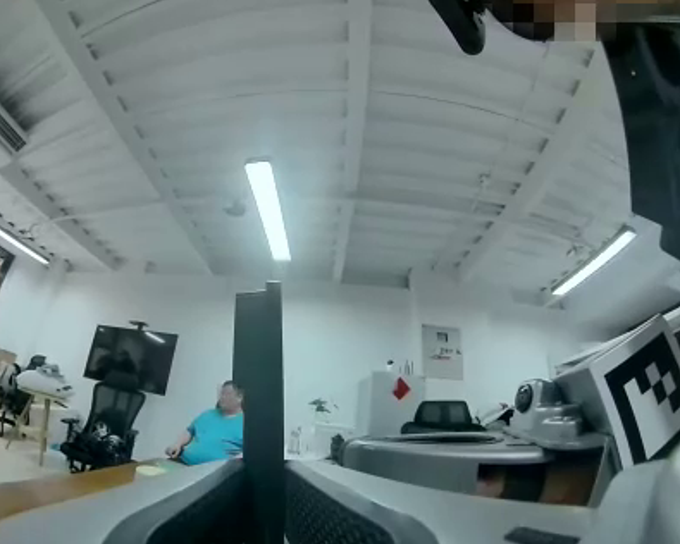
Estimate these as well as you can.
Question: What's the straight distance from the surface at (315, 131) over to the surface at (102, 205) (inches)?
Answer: 89.5 in

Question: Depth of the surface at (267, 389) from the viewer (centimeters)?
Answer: 9.6 cm

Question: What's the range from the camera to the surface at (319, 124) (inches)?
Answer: 69.7 in

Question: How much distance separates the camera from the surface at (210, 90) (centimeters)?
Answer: 145.7 cm

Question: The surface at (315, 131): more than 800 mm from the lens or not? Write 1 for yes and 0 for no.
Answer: 1

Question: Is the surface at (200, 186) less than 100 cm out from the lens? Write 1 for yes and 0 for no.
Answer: 0

